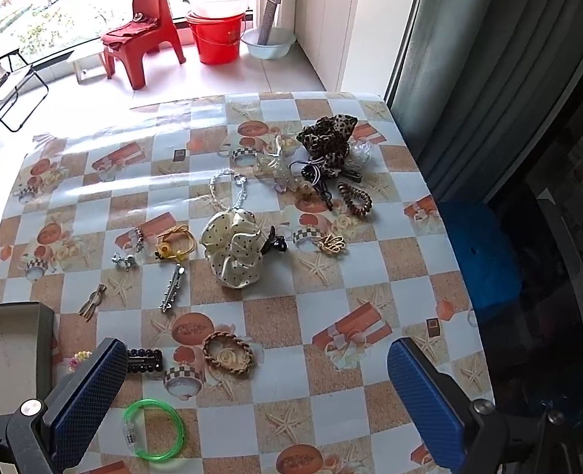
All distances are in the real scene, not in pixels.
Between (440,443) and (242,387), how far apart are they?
297mm

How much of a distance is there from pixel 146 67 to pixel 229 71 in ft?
1.859

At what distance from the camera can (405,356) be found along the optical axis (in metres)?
0.100

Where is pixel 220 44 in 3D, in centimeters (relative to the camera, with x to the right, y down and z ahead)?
(-37.1, -109.8, 147.7)

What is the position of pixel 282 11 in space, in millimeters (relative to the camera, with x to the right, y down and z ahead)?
(-12, -1376, 1523)

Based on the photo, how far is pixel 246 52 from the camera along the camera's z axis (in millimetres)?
1692

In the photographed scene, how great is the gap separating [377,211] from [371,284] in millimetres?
122

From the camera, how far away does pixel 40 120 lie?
133.2 cm

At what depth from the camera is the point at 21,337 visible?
0.979 feet

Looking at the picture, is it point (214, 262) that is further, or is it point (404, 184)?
point (404, 184)

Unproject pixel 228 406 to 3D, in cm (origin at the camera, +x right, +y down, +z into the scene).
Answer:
(-6.8, 19.4, 31.0)

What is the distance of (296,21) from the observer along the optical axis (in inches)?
62.45

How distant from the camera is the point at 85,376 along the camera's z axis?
7.6cm

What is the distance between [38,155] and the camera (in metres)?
0.465

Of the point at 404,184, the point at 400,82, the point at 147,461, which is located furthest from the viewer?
the point at 400,82

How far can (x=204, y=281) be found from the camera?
0.383 meters

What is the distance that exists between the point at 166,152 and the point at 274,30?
5.242 ft

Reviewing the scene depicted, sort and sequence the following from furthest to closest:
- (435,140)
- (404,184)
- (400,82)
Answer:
(435,140) > (400,82) > (404,184)

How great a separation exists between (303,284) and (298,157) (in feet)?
0.713

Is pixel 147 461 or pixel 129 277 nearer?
pixel 147 461

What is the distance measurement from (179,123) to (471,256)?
0.662 m

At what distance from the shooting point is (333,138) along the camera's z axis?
1.543ft
